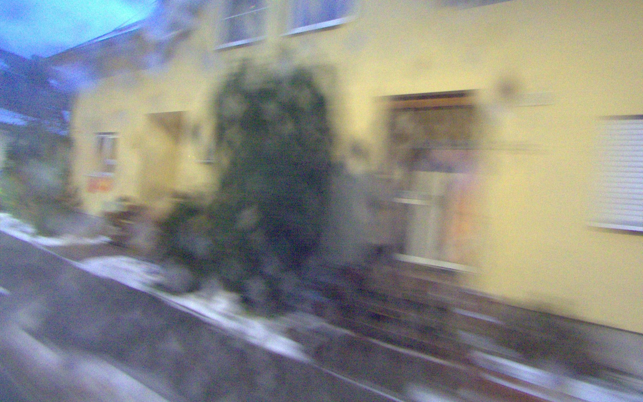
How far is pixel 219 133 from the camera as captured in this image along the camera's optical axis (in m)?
3.70

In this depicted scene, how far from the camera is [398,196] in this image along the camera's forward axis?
571cm

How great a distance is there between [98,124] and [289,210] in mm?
8307

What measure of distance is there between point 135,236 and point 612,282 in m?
6.03

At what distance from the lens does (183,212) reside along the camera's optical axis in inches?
176

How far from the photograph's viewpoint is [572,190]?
3691mm

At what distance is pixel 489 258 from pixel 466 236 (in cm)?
140

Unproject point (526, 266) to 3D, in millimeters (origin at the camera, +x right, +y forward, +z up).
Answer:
(2380, 3861, -633)

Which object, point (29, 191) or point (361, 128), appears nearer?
point (361, 128)

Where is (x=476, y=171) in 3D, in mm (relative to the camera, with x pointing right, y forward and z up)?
(2477, 5325, 600)

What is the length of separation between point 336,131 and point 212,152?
4.63 ft

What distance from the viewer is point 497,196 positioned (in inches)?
160

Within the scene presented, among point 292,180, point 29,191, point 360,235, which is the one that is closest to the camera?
point 292,180

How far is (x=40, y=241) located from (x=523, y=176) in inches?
333

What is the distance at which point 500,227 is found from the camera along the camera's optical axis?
4002 mm

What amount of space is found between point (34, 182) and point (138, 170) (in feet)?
8.96

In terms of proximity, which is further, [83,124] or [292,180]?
[83,124]

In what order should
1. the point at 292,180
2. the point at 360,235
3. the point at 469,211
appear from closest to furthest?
the point at 292,180
the point at 360,235
the point at 469,211

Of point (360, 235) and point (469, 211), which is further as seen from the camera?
point (469, 211)

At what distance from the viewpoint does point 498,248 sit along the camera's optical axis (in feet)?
13.2

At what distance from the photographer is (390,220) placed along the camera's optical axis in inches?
225

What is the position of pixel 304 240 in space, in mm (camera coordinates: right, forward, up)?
(-199, 3546, -309)

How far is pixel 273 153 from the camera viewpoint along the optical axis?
11.3 feet
